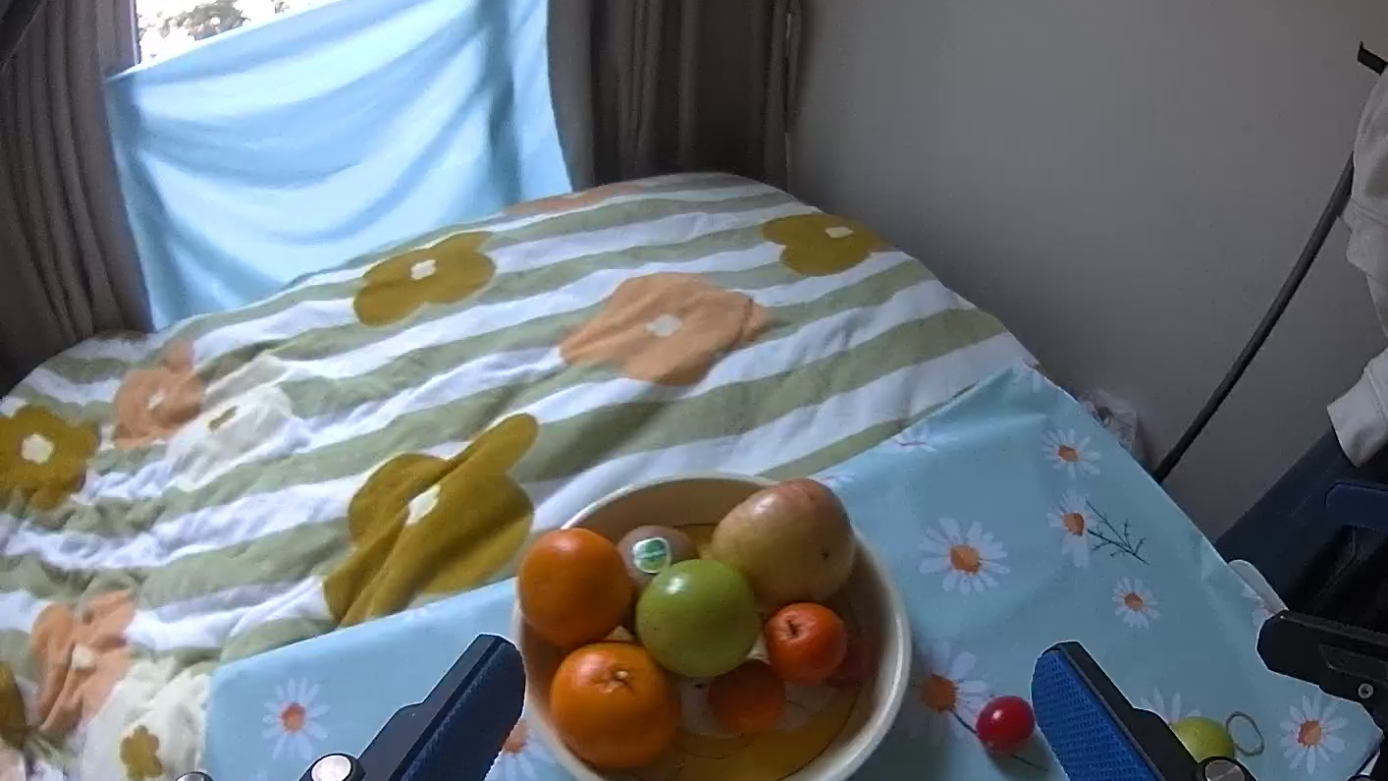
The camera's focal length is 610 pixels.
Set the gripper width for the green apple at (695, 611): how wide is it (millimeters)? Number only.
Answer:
53
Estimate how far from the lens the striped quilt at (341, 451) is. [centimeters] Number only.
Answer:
61.5
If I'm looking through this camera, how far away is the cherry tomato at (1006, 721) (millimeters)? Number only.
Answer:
269
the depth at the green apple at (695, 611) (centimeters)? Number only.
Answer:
24.9
